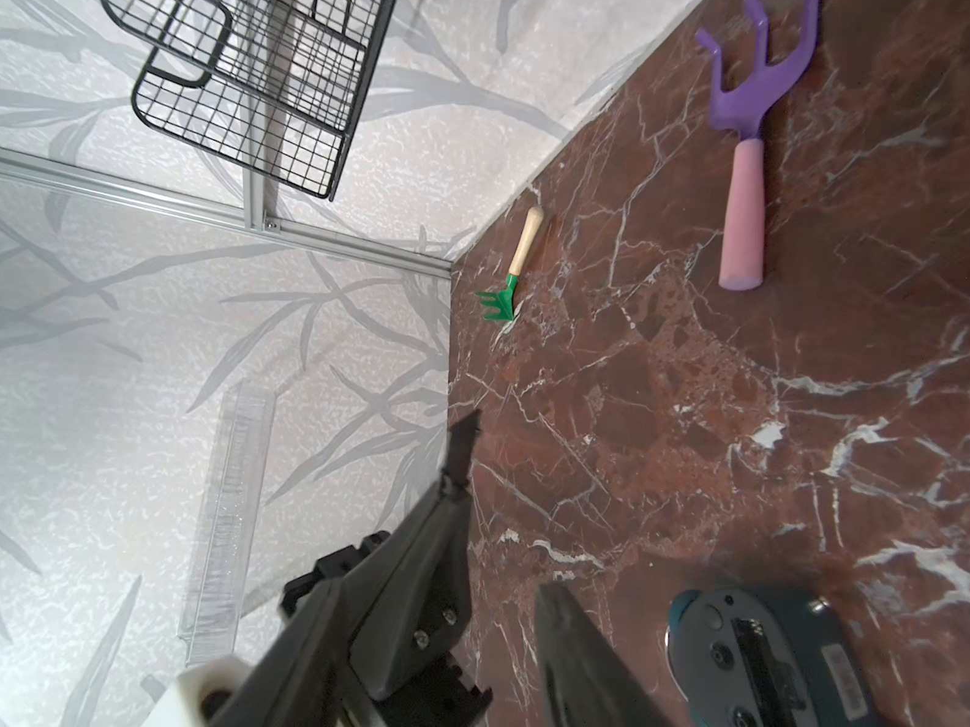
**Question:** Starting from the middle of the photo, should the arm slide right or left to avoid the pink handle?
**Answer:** left

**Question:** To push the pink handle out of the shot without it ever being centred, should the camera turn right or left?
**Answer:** left

